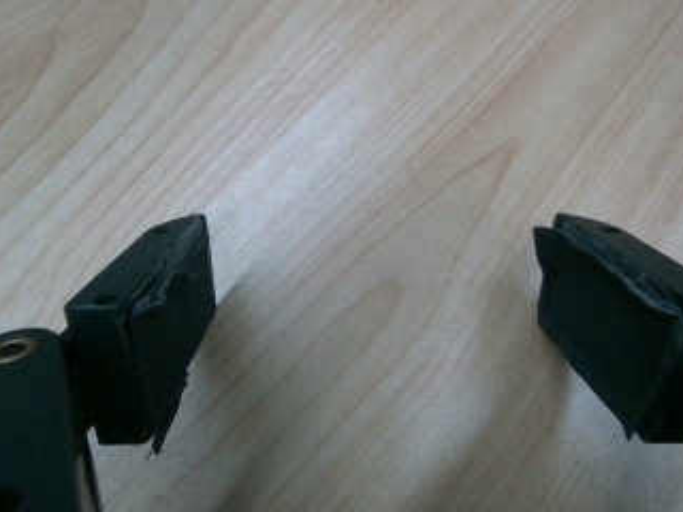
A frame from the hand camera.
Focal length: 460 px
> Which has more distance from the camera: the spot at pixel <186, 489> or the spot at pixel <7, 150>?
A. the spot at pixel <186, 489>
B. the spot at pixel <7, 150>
B.
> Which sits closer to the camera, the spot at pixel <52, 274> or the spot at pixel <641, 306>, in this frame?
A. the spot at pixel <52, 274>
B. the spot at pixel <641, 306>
B.
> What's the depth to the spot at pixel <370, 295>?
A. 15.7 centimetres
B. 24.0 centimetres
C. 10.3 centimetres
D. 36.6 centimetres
C.
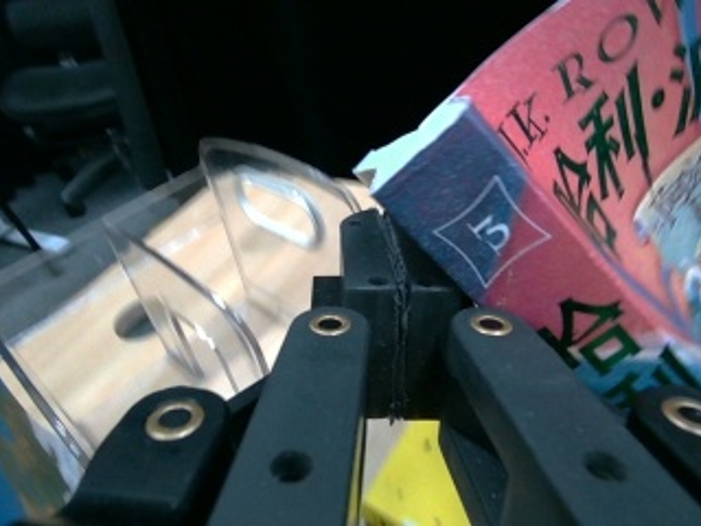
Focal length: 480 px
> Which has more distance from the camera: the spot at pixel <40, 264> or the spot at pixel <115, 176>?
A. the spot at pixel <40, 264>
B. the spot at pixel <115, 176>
B.
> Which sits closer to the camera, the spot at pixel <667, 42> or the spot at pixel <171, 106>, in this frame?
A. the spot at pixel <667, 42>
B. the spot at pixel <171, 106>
A.
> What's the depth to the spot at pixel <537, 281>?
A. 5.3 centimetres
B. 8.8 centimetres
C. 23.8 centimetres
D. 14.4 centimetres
B.
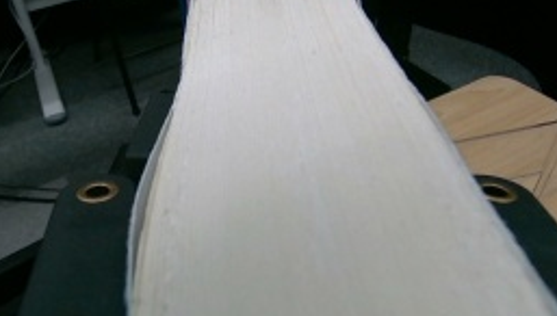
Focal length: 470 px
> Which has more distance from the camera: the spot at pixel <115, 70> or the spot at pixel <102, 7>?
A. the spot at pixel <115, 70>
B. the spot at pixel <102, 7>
A.
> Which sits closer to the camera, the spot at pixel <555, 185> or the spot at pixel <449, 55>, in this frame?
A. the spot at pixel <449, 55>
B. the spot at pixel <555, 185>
B.
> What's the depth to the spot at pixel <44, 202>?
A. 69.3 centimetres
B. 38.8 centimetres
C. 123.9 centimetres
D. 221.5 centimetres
C.
